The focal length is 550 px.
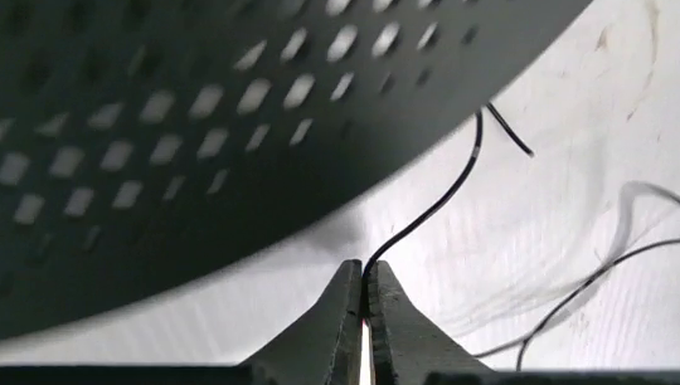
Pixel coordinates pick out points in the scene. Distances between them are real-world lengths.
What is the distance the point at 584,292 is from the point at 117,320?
0.520ft

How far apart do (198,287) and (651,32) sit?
5.56 inches

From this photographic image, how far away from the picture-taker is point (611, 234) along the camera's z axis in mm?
184

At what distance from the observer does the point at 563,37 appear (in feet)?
0.451

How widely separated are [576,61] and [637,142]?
0.139ft

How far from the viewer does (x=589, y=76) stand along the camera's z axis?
146 mm

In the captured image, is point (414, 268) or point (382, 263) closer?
point (382, 263)

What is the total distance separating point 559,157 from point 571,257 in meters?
0.044

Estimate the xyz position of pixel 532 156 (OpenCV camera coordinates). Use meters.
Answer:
(0.055, -0.010, 0.155)

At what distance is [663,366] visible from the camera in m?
0.247

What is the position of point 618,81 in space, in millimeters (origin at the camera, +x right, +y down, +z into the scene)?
(79, -31, 150)

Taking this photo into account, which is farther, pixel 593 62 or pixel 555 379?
pixel 593 62

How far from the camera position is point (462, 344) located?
19.1 centimetres

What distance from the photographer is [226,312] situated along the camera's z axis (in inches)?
5.98

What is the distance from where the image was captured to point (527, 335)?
20.0cm

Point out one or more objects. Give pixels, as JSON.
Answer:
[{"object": "cable", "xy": [412, 225]}]

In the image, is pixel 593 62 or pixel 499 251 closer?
pixel 593 62

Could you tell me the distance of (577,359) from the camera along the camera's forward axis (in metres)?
0.219
